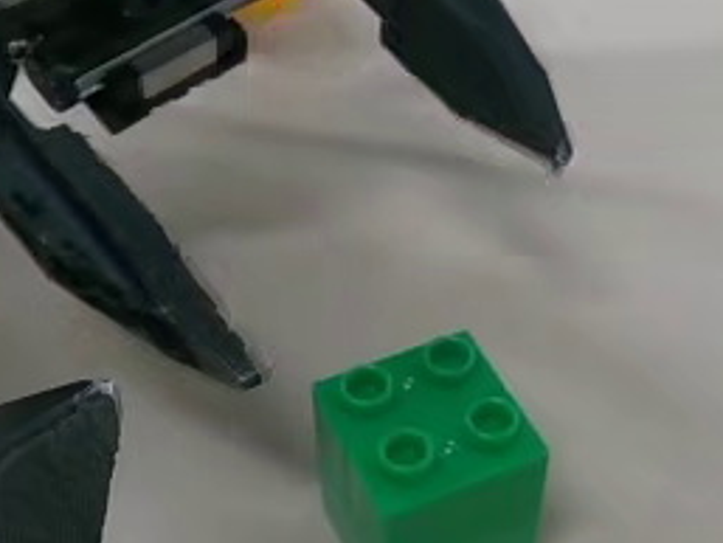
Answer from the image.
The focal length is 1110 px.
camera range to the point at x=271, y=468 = 21.8 cm
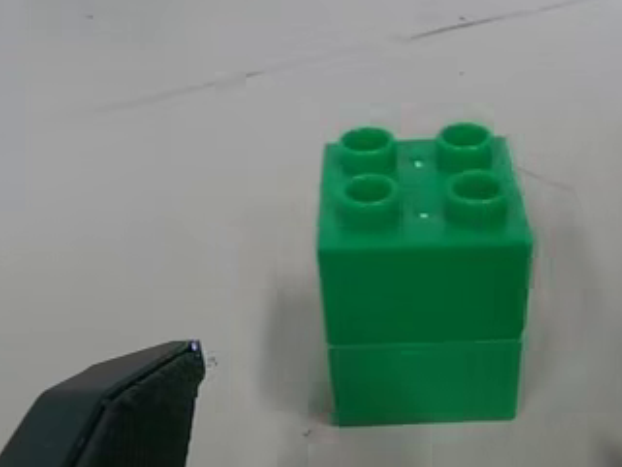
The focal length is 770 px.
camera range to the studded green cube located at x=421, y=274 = 10.9 cm
